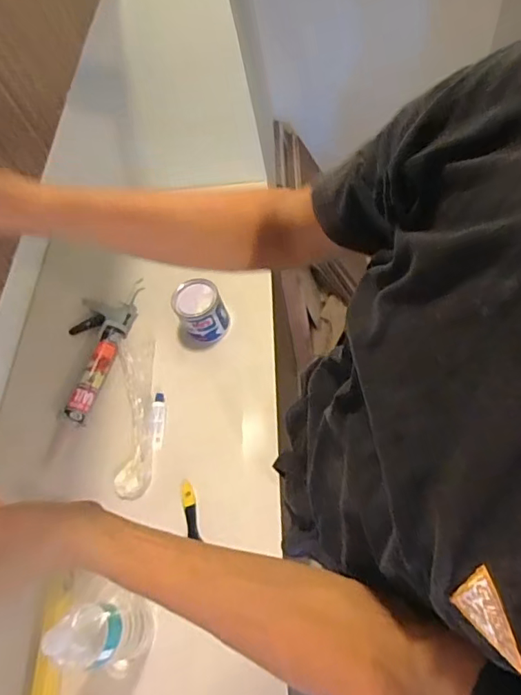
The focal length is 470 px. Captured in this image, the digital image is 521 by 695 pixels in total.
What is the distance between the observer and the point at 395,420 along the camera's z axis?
260 mm

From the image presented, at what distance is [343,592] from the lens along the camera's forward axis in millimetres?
391

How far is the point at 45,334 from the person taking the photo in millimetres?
1171

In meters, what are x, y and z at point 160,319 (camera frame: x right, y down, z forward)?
(-0.223, -0.080, 1.174)

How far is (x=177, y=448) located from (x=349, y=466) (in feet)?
2.471

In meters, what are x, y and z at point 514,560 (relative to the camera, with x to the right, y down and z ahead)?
(0.105, 0.085, 0.194)

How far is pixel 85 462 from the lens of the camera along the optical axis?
42.12 inches

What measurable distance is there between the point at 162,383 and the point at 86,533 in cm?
68.9

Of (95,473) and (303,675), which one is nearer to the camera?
(303,675)

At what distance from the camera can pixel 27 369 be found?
3.753 feet

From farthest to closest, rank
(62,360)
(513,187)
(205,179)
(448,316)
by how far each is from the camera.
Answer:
(205,179) > (62,360) > (448,316) > (513,187)

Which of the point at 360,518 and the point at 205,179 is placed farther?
the point at 205,179

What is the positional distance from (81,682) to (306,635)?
0.657 m

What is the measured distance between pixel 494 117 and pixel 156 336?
3.326 ft

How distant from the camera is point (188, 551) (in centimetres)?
41.9

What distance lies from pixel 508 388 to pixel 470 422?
0.097 feet

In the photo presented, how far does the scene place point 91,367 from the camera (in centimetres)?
111.6

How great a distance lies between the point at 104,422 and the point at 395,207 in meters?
0.975

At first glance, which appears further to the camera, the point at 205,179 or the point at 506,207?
the point at 205,179

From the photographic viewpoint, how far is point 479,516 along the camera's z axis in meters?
0.208

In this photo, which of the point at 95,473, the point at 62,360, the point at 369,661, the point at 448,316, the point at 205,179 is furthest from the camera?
the point at 205,179

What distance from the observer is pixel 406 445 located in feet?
0.826

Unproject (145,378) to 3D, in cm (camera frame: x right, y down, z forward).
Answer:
(-23.3, 5.1, 109.1)
